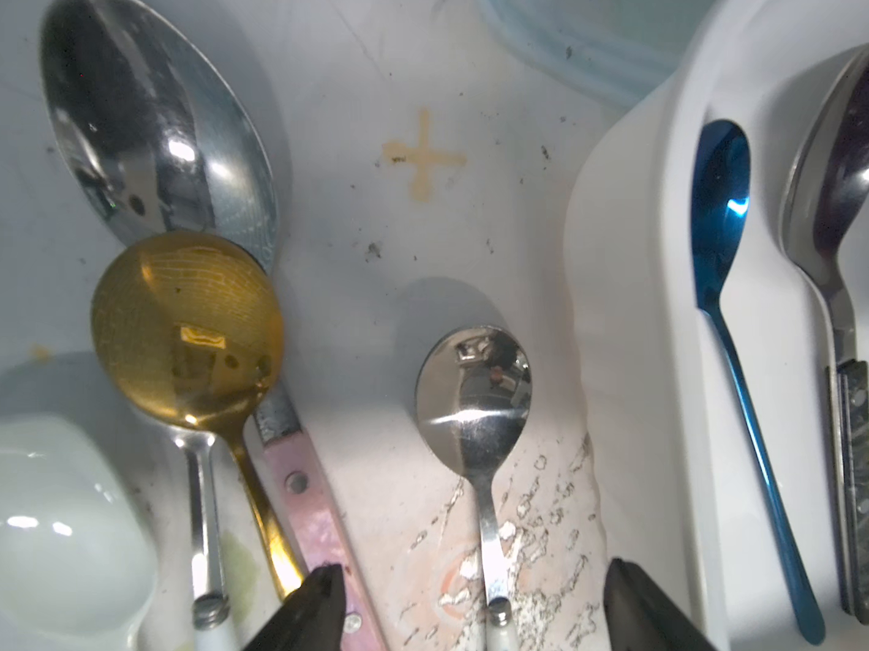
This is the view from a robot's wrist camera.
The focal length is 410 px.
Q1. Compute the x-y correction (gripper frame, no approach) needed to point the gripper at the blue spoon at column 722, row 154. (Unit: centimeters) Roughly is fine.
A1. Go 8 cm to the right and 8 cm up.

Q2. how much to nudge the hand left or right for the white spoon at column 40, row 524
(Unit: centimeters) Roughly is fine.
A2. My estimate is 11 cm to the left.

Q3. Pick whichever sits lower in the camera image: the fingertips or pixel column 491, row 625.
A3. In the camera image, pixel column 491, row 625 appears lower than the fingertips.

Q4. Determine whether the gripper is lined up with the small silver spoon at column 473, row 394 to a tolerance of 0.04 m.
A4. yes

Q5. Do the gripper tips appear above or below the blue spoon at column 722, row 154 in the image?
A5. In the image, the gripper tips are below the blue spoon at column 722, row 154.

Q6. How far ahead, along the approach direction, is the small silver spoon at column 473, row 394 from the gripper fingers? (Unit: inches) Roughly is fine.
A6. Approx. 1 in.

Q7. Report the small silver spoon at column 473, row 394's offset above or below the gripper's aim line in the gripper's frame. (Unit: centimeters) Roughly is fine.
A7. Move 2 cm up.

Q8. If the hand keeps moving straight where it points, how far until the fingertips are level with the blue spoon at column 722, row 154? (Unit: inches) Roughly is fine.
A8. About 3 in along the axis.

